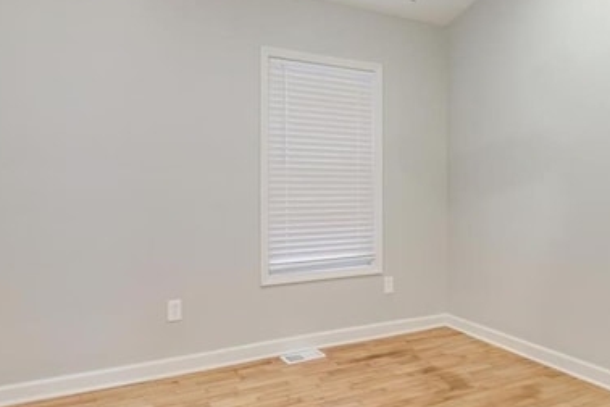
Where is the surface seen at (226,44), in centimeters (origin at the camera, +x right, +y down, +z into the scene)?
(-52, -106, 315)

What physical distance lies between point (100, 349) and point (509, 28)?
349 cm

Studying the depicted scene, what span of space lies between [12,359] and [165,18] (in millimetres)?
2152

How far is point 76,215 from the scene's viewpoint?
2.77 m

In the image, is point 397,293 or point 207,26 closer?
point 207,26

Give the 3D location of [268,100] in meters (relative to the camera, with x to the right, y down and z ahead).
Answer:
(-0.25, -0.72, 3.28)

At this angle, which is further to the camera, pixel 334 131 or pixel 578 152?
pixel 334 131

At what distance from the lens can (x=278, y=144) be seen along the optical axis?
3335mm

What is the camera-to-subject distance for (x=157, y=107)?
2.95m

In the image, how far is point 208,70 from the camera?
122 inches

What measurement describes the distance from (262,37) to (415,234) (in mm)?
1955

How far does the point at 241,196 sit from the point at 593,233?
226 centimetres

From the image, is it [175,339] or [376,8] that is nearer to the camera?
[175,339]

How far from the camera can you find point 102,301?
284cm

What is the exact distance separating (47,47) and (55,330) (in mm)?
1589

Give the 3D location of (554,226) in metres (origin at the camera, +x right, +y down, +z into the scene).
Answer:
(1.67, 0.15, 3.09)

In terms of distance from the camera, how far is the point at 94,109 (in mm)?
2796

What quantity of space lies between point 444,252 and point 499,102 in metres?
1.32

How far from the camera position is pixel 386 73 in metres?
3.71

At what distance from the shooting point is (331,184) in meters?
3.55

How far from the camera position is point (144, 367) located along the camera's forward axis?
294cm
